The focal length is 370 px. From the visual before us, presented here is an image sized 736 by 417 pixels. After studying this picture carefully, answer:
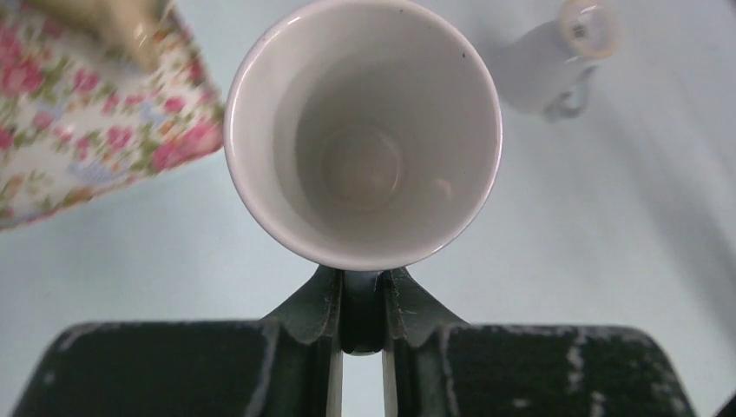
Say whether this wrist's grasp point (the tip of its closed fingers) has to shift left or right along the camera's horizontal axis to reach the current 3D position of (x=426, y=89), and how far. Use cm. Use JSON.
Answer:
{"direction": "right", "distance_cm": 1.8}

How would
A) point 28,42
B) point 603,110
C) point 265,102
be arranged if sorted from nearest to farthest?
point 265,102
point 28,42
point 603,110

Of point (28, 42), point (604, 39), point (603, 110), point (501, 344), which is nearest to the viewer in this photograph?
point (501, 344)

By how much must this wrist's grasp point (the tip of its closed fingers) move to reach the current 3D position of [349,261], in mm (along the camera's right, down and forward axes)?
(-3, -7, -60)

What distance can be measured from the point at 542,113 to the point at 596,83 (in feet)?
0.353

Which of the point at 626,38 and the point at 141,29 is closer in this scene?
the point at 141,29

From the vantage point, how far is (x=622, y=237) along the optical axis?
1.416 feet

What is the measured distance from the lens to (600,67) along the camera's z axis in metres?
0.483

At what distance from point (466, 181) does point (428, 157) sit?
2.5 centimetres

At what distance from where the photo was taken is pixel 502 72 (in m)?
0.416

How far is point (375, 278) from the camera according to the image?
0.364ft

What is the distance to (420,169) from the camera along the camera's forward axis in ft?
0.424

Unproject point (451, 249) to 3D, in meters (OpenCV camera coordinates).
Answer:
(0.079, 0.040, 0.365)

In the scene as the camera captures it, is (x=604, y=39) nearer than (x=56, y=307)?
No

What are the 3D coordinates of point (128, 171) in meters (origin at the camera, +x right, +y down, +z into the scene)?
(-0.192, -0.030, 0.295)

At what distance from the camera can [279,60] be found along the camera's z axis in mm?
98

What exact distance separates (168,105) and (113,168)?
68 mm

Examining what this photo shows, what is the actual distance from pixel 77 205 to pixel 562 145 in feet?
1.569

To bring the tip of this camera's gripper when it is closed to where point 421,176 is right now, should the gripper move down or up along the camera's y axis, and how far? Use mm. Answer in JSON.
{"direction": "up", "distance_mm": 30}

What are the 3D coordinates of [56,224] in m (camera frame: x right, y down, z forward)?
(-0.234, 0.012, 0.276)

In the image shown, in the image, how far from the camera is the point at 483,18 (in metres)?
0.441

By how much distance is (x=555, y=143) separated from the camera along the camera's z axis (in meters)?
0.432

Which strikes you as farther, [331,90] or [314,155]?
[314,155]

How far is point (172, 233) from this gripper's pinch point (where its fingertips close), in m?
0.215

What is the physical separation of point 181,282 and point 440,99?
26.4 centimetres

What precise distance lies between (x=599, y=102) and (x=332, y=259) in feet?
1.649

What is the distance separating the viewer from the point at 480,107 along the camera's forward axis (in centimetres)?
9.7
